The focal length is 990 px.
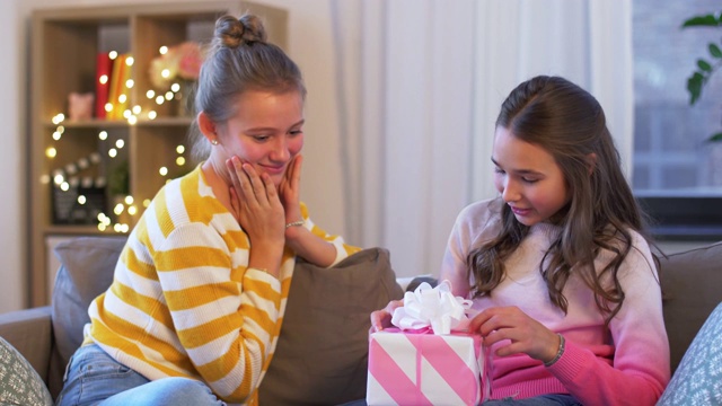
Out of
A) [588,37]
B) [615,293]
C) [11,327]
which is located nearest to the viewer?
[615,293]

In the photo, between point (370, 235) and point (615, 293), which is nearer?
point (615, 293)

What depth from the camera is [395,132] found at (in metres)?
3.48

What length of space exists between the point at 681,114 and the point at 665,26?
0.32 metres

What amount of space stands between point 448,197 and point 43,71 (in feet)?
5.39

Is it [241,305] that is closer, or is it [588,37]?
[241,305]

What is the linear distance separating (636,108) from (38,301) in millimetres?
2364

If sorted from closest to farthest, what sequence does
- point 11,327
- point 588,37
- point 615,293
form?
1. point 615,293
2. point 11,327
3. point 588,37

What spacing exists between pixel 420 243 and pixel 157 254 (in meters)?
1.64

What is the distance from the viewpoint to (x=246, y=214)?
201 centimetres

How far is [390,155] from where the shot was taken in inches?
137

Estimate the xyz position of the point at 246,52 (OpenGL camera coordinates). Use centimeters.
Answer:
(-23, 31, -201)

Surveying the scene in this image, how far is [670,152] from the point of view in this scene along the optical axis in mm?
3539

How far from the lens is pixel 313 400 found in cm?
208

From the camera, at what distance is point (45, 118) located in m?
3.81

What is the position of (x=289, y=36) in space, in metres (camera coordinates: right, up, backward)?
(-0.27, 0.63, -3.75)

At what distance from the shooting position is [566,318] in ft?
6.16

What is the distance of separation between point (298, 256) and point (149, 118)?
1.69 metres

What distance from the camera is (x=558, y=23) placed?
10.8 ft

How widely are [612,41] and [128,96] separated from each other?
1791 millimetres

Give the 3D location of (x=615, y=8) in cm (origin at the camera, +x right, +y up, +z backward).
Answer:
(83, 63, -321)

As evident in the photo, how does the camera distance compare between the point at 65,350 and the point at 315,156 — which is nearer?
the point at 65,350

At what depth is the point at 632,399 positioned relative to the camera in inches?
67.1
